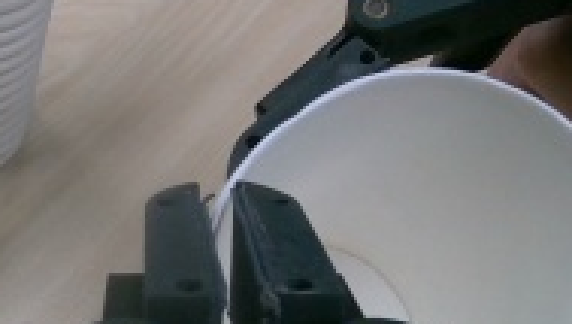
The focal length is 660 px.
By my estimate, the spot at (419, 258) is 14.9 cm from the camera.
Of the spot at (331, 113) and the spot at (276, 267), the lower depth value goes to the spot at (276, 267).
Along the optical axis, the spot at (125, 25) is offset behind the spot at (570, 189) by 19.9 cm.
